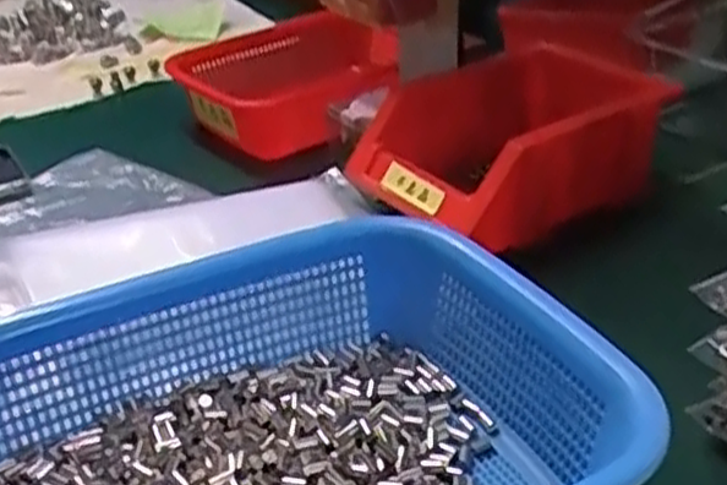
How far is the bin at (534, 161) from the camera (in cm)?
58.9
